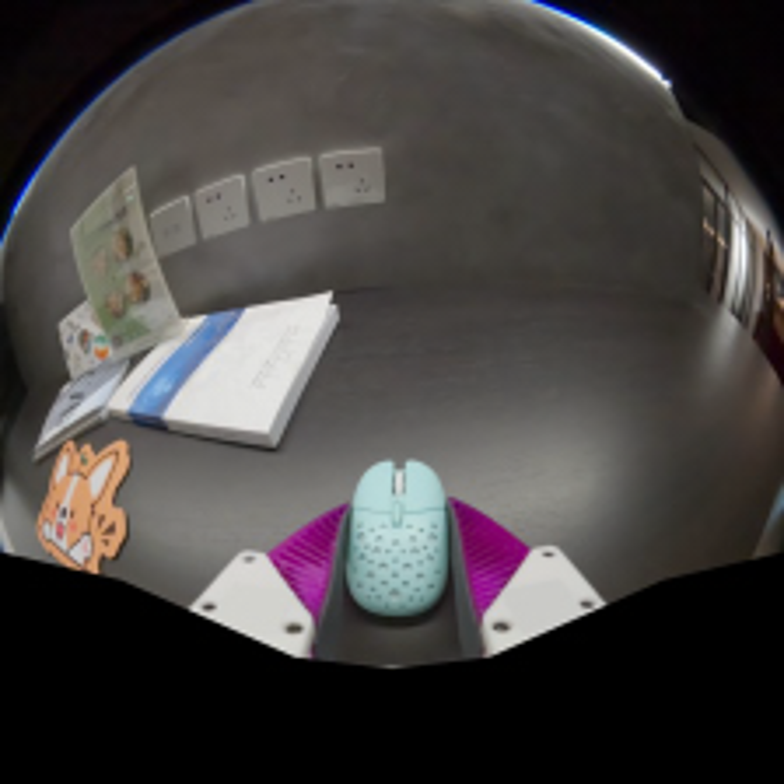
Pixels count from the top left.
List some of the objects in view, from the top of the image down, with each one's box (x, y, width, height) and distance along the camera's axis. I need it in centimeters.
white wall socket: [318, 147, 67, 59]; 35.2 cm
white wall socket: [252, 158, 63, 62]; 35.0 cm
white wall socket: [196, 175, 52, 63]; 34.6 cm
white wall socket: [150, 196, 46, 63]; 33.9 cm
white book: [108, 294, 232, 154]; 28.9 cm

